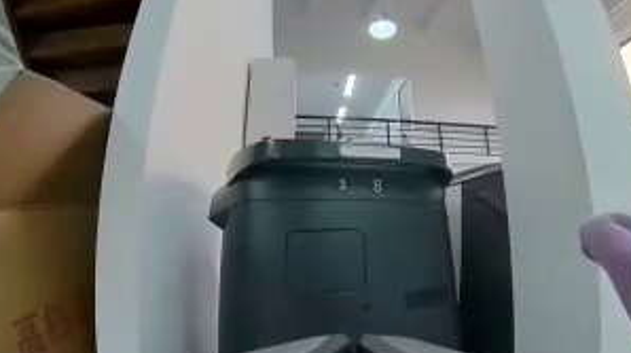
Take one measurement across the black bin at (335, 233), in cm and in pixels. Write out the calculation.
True size ≈ 48.8 cm
Opposite edges: (222, 249), (446, 239)
Size in pixels = √((446 - 222)² + (249 - 239)²) = 224 px
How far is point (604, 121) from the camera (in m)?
0.48
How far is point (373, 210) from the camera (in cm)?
65.3
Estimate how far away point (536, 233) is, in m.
0.58
